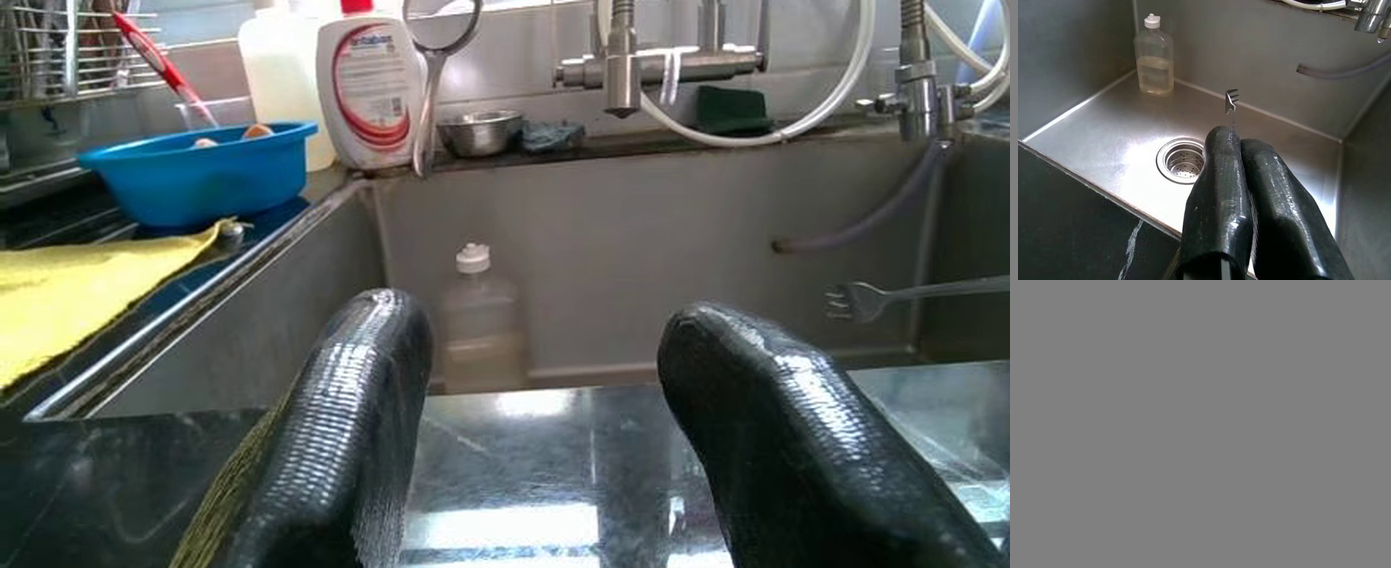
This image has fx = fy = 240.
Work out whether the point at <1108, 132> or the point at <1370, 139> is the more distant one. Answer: point at <1108, 132>
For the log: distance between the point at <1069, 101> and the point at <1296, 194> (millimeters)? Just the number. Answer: 482
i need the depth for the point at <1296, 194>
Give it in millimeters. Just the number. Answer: 61
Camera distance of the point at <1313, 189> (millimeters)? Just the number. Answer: 387
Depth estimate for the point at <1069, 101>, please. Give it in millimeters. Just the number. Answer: 445
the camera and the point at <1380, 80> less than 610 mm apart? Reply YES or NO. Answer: YES.
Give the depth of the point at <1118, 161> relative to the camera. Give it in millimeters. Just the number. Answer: 397
